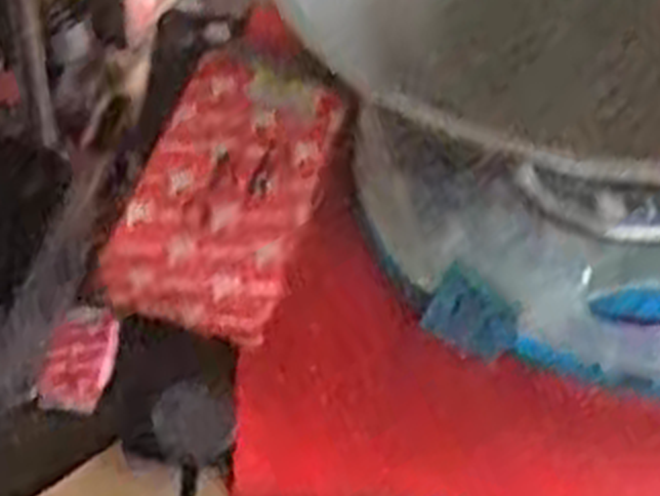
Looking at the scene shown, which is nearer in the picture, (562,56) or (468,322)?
(468,322)

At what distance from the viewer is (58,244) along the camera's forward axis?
56.21 inches

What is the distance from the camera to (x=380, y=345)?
0.683 meters

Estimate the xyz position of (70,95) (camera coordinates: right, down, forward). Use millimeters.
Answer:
(-317, -187, 1666)

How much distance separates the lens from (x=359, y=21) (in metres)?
0.731

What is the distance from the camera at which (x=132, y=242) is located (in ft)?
2.233

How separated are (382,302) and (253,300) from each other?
2.52 inches

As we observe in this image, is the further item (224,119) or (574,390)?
(224,119)

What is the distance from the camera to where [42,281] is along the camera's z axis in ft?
4.749

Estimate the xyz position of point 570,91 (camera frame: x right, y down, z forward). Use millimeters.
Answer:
(128, -83, 743)

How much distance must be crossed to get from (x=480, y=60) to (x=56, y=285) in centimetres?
80.6

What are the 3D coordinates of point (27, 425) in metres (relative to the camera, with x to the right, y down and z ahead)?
(-0.340, 0.200, 1.541)

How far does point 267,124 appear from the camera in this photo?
742 millimetres

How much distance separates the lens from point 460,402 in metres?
0.677

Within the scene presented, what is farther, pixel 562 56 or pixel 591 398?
pixel 562 56

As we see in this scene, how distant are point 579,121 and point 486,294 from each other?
0.117m

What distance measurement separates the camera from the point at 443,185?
26.95 inches

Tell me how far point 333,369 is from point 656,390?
15.6 centimetres

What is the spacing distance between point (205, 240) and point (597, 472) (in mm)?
220

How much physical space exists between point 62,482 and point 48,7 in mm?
624

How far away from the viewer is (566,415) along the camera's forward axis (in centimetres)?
67.5
